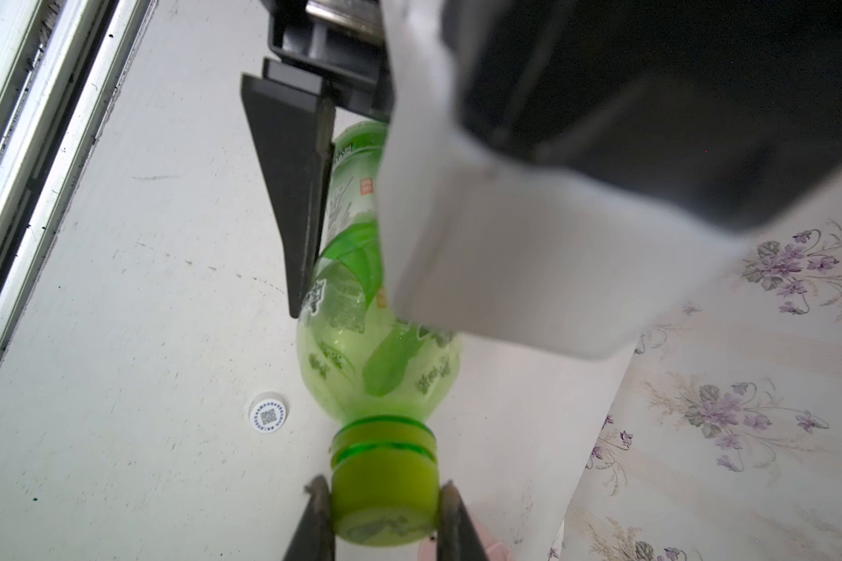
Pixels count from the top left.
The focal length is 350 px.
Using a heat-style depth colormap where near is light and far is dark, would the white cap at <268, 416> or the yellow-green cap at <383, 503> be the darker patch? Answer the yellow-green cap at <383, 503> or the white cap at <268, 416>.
The white cap.
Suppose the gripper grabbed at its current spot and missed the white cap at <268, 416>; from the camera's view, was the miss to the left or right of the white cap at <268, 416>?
Right.
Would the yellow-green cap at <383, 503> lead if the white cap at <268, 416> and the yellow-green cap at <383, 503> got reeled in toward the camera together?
Yes.
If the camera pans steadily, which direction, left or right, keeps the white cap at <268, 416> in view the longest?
Left.
